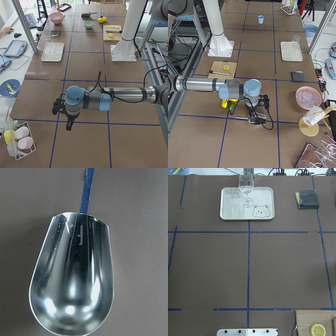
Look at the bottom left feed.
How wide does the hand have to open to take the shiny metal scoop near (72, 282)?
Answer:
about 9.8cm
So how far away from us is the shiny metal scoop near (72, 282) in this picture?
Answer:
about 29.2cm
